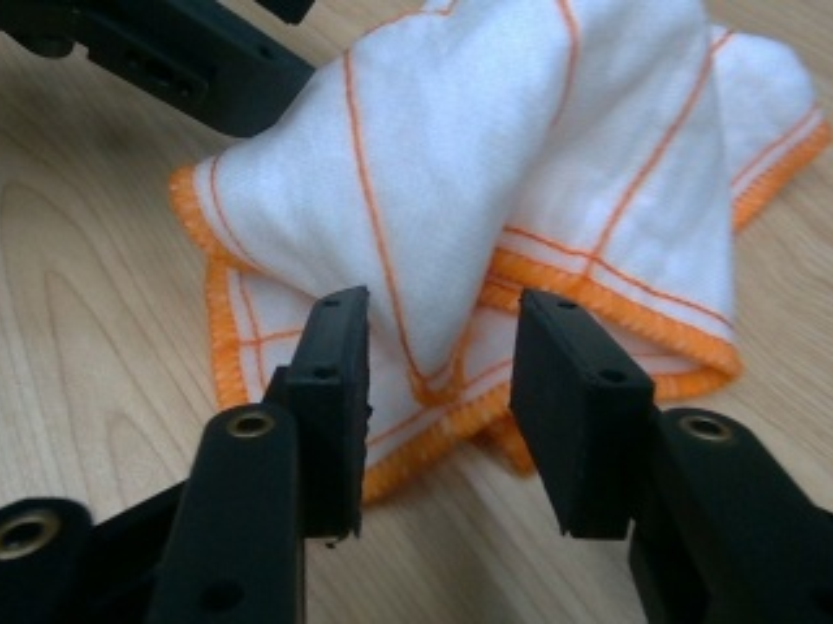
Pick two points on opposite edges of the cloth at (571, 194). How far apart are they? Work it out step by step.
Actual size: about 18.3 cm
Edge pixels: (211, 345), (812, 95)
Size in pixels = sqrt((812 - 211)^2 + (345 - 95)^2) = 651 px
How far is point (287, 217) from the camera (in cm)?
11.3
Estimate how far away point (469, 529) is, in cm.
12.2
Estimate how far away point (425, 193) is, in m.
0.101
